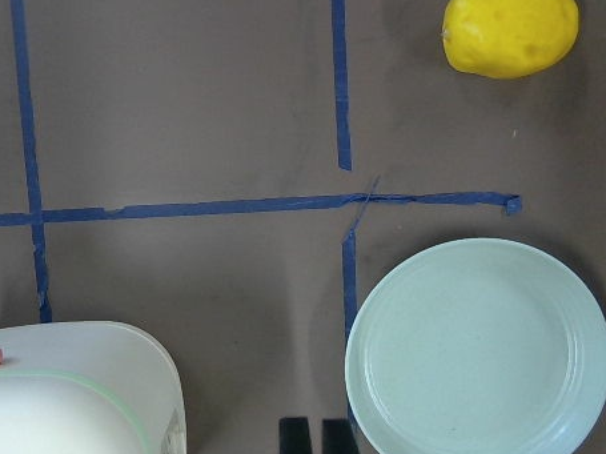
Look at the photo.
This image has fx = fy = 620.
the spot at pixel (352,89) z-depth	18.4 inches
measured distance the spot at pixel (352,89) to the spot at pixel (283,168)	3.1 inches
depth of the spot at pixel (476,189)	18.8 inches
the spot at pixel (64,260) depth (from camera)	18.9 inches
